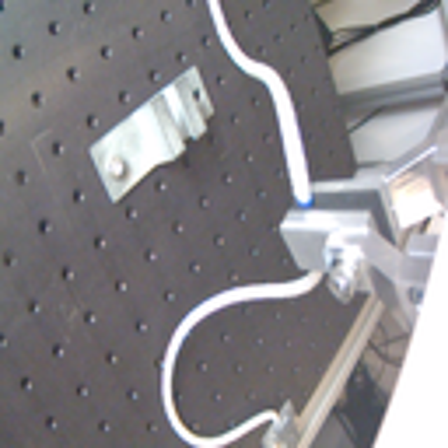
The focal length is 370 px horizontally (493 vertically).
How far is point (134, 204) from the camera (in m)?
0.232
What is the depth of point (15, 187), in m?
0.187
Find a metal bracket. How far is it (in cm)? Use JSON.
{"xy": [155, 134], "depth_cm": 22.0}
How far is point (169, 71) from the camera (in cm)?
24.4
